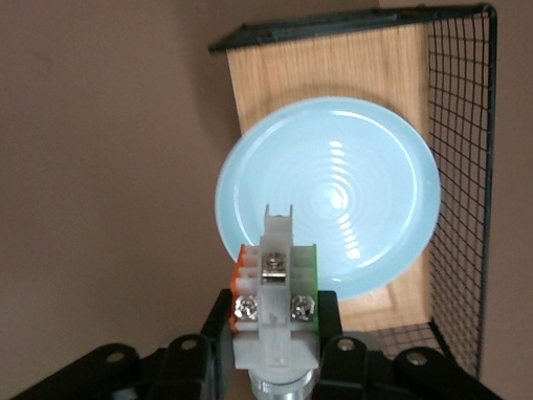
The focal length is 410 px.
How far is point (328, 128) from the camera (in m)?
0.32
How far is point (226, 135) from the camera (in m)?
0.49
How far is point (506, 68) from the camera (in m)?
0.48
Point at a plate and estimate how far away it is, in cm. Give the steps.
Location: (339, 159)
Edges: (231, 154), (433, 229)
Apparent span = √((433 − 231)² + (229 − 154)²) = 215 px
True span ≈ 18.4 cm
Depth = focal length × true span ÷ apparent span = 410 × 18.4 ÷ 215 = 35.1 cm
